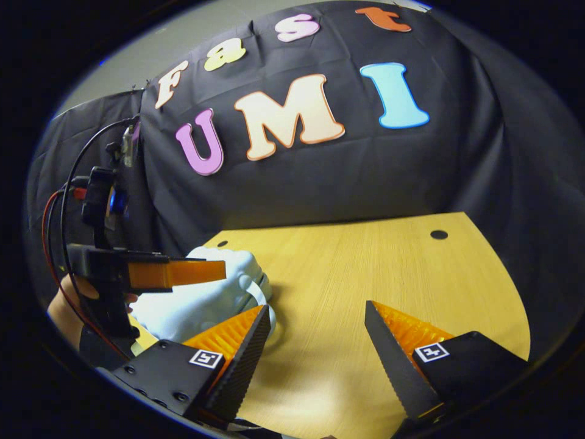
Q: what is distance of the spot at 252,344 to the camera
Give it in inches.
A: 3.6 in.
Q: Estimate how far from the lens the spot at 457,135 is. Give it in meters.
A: 0.419 m.
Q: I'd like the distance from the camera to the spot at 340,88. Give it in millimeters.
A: 505 mm.
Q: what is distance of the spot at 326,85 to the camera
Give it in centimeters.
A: 51.5 cm.
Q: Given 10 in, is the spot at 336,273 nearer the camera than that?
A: No.
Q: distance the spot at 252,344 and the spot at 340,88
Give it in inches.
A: 29.1 in.
